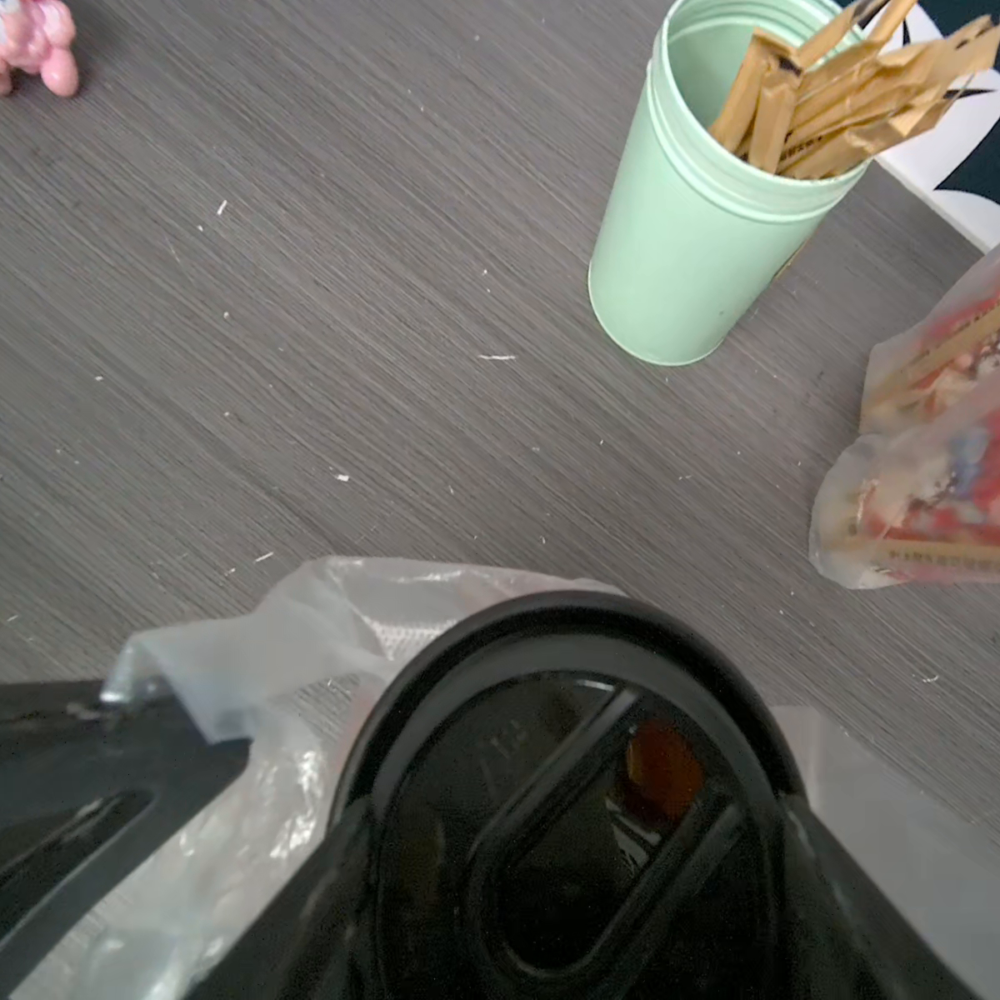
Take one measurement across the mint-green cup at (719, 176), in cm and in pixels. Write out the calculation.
Real size ~ 9.9 cm
Endpoints: (625, 148), (831, 209)
Apparent size = sqrt((831 - 625)**2 + (209 - 148)**2) = 215 px
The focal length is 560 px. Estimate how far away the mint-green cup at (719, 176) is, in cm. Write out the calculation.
Depth = focal length * real size / apparent size = 560 * 9.9 / 215 = 25.8 cm
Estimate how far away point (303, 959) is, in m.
0.065
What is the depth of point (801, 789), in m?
0.095
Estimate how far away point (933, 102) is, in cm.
17.5
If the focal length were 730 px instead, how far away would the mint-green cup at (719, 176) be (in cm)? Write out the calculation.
Depth = focal length * real size / apparent size = 730 * 9.9 / 215 = 33.6 cm
